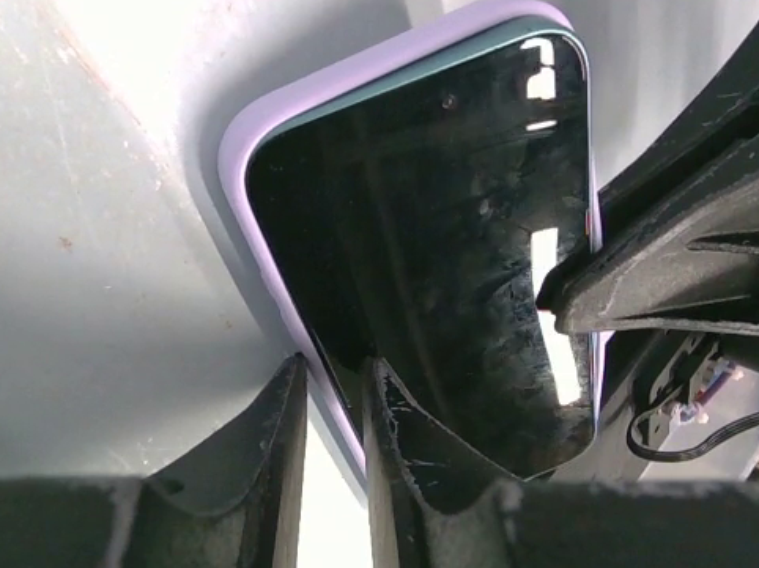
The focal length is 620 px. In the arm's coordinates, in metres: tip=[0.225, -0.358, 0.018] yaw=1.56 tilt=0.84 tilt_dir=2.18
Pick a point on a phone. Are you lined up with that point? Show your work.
Phone: at (410, 188)
Spot straight below the gripper: (333, 369)
Error right in the picture ≈ 0.010 m
Error up in the picture ≈ 0.045 m
Picture right, in the arm's axes = (cos(yaw), sin(yaw)) = (cos(1.56), sin(1.56)) = (0.011, 1.000)
Picture up, in the arm's axes = (-sin(yaw), cos(yaw)) = (-1.000, 0.011)
Move = error right * picture right + error up * picture up = 0.010 * (0.011, 1.000) + 0.045 * (-1.000, 0.011) = (-0.045, 0.010) m
Goal = tip + move = (0.225, -0.358) + (-0.045, 0.010) = (0.180, -0.348) m
Distance to move = sqrt((-0.045)^2 + 0.010^2) = 0.046 m
Lined up (within 0.02 m)? 0.046 >= 0.02, so no
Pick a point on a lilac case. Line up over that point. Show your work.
Lilac case: at (270, 110)
Spot straight below the gripper: (333, 369)
Error right in the picture ≈ -0.016 m
Error up in the picture ≈ 0.062 m
Picture right, in the arm's axes = (cos(yaw), sin(yaw)) = (cos(1.56), sin(1.56)) = (0.011, 1.000)
Picture up, in the arm's axes = (-sin(yaw), cos(yaw)) = (-1.000, 0.011)
Move = error right * picture right + error up * picture up = -0.016 * (0.011, 1.000) + 0.062 * (-1.000, 0.011) = (-0.062, -0.015) m
Goal = tip + move = (0.225, -0.358) + (-0.062, -0.015) = (0.163, -0.373) m
Distance to move = sqrt((-0.062)^2 + (-0.015)^2) = 0.064 m
Lined up before moving (within 0.02 m)? 0.064 >= 0.02, so no
